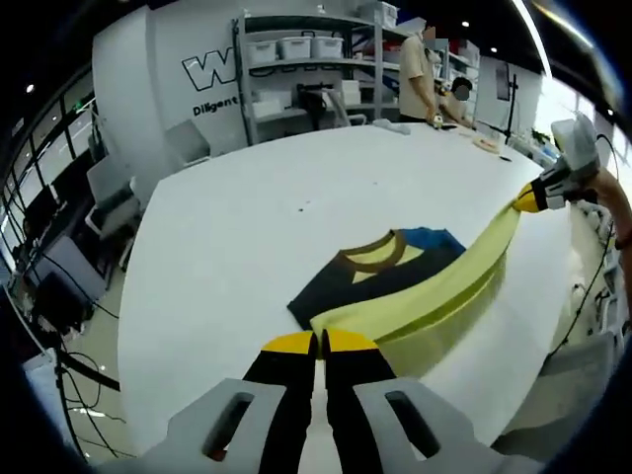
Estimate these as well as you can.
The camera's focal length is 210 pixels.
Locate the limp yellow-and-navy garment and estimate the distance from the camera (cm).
(x=395, y=286), 30.9 centimetres
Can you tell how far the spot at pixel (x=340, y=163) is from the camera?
66.1 centimetres
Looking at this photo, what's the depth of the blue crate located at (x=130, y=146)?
I can't see the blue crate here.
